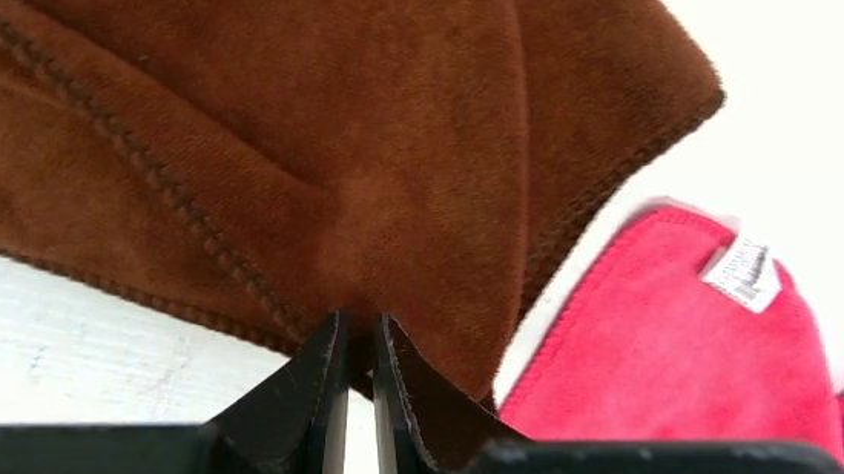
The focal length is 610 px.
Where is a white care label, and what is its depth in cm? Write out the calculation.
Location: (743, 272)
Edges: (731, 296), (763, 246)
Size in pixels = sqrt((763 - 731)^2 + (296 - 246)^2) = 59 px
Actual size ≈ 1.9 cm
Depth = focal length * actual size / size in pixels = 610 * 1.9 / 59 = 19.6 cm
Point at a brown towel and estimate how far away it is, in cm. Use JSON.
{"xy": [249, 106], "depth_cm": 14.9}
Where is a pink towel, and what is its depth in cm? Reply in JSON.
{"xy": [651, 356], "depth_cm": 21.8}
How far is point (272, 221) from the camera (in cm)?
15.8
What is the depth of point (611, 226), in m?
0.195
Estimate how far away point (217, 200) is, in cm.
15.1
